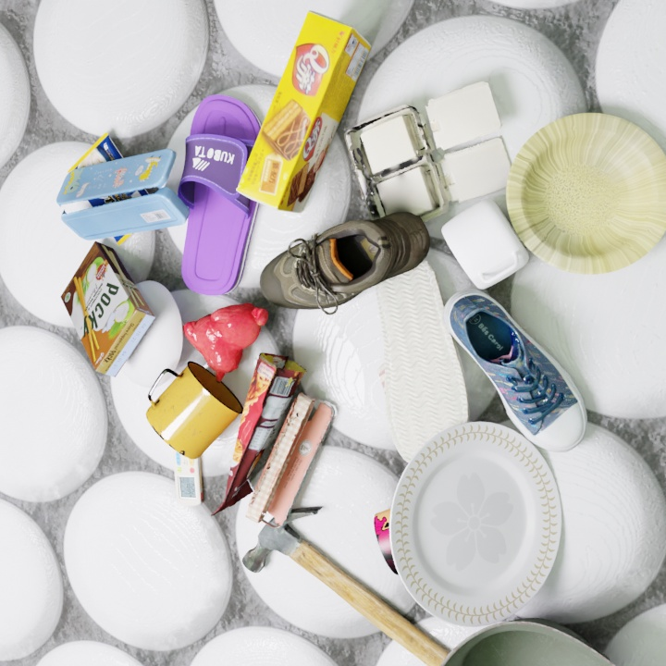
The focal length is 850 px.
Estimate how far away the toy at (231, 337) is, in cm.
113.1
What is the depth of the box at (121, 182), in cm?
114.5
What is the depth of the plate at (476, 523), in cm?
101.9
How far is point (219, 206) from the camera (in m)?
1.08
